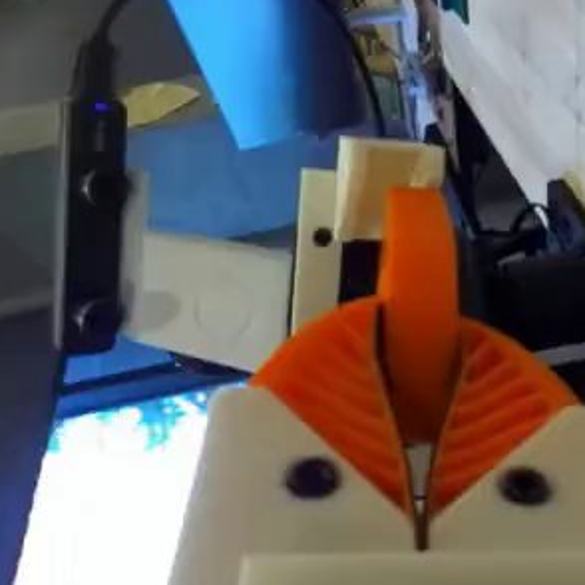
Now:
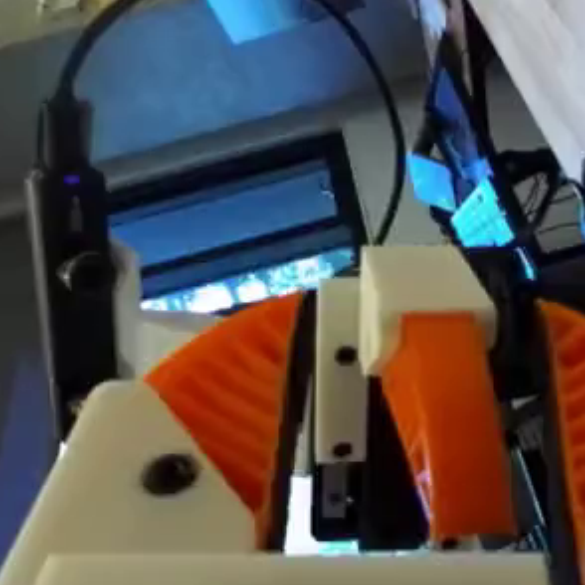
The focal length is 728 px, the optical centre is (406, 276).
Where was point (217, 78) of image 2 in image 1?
[222, 193]
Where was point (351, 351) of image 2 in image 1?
[325, 234]
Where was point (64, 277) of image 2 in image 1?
[84, 190]
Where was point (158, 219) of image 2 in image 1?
hidden
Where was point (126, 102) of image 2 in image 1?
hidden
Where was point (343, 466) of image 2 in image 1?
hidden
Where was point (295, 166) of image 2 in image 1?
hidden
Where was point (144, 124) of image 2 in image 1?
hidden
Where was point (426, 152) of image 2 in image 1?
hidden
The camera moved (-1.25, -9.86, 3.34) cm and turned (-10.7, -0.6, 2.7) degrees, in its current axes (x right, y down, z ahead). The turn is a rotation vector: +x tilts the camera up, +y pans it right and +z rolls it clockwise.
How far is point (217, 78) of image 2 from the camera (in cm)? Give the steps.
Match in image 1: (222, 193)
Lens distortion: small
Without the rotation = (222, 193) rotated by (10.7, 0.6, -2.7) degrees = (216, 60)
Parallax in y = 60 - 78 = -18 px
Pixels from centre = 60 - 276 = -216 px
Depth = (focal length × move down - pixels from centre × move ahead) / parallax = (728 × (-9.86) - (-216) × 3.34) / (-18) = (-7178.08 - (-721.44)) / (-18) = -6456.64 / (-18) = 358.7 cm
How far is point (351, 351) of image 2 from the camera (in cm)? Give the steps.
Match in image 1: (325, 234)
Lens distortion: small
Without the rotation = (325, 234) rotated by (10.7, 0.6, -2.7) degrees = (325, 98)
Parallax in y = 98 - 351 = -253 px
Pixels from centre = 98 - 276 = -178 px
Depth = (focal length × move down - pixels from centre × move ahead) / parallax = (728 × (-9.86) - (-178) × 3.34) / (-253) = (-7178.08 - (-594.52)) / (-253) = -6583.56 / (-253) = 26.0 cm
